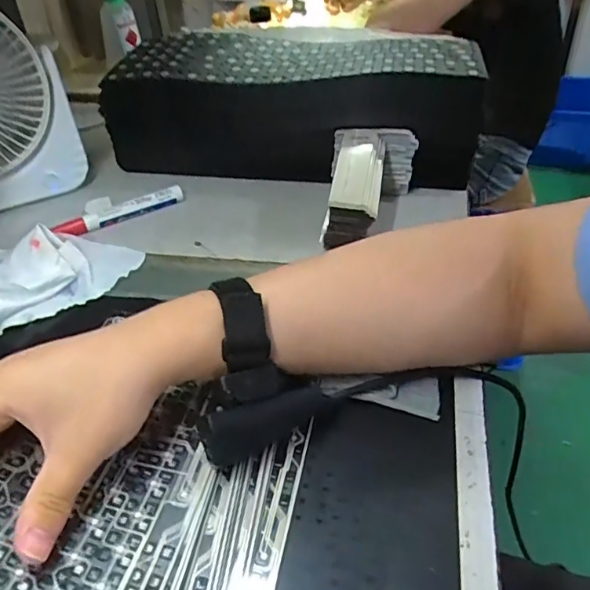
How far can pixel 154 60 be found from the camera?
0.562 metres

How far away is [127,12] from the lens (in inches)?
33.14

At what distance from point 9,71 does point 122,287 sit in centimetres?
24.3

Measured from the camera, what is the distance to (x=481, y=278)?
12.40 inches

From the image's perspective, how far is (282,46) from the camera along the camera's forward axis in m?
0.571

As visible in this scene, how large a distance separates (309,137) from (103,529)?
0.390 meters

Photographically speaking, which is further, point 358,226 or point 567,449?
point 567,449

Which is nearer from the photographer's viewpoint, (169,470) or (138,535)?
(138,535)

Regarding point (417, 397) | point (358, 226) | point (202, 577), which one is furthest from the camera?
point (358, 226)

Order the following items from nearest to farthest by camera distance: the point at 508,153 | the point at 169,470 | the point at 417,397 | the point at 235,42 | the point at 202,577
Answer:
1. the point at 202,577
2. the point at 169,470
3. the point at 417,397
4. the point at 235,42
5. the point at 508,153

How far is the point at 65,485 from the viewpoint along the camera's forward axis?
0.853ft

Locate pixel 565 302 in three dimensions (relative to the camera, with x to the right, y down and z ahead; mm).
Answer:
(154, 4, 302)

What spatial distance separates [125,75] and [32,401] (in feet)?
1.293

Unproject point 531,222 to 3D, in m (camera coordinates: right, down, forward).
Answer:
(0.145, -0.044, 0.325)

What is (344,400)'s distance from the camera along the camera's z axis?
0.333m

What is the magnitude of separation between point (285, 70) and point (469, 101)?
7.11 inches

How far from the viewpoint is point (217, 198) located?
0.560 metres

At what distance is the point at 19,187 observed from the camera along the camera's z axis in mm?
550

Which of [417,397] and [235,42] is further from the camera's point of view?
[235,42]

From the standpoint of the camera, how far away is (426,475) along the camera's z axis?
0.982ft

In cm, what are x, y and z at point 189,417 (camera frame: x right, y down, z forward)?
(-6.5, 7.6, 32.7)

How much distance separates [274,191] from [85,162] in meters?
0.204

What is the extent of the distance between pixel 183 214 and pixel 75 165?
137 mm
